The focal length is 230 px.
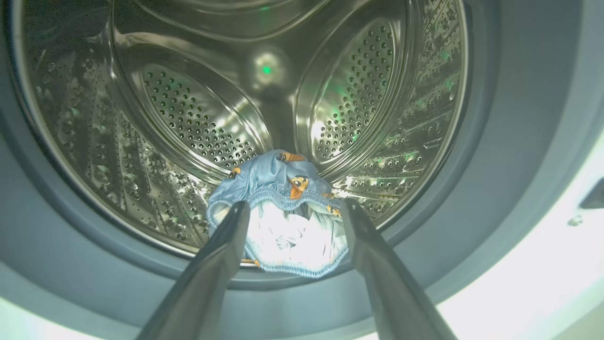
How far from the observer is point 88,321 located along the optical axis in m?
0.14

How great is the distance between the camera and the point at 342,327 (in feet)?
0.58

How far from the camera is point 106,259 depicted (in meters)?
0.18

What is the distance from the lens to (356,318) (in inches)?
7.01

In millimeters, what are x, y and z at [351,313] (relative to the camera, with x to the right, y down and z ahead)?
(40, 119, 182)

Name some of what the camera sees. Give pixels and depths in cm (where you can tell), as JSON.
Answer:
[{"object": "drum", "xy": [188, 117]}, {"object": "gasket", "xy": [71, 245], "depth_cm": 16.2}]

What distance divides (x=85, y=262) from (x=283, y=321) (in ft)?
0.52

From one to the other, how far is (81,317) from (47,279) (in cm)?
3.2

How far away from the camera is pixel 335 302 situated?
193 millimetres

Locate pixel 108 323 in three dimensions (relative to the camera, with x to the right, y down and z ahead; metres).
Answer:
(-0.131, 0.108, 0.150)

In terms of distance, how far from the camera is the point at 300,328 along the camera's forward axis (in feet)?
0.60

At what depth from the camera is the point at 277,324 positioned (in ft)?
0.61

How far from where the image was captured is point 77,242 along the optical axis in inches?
6.60
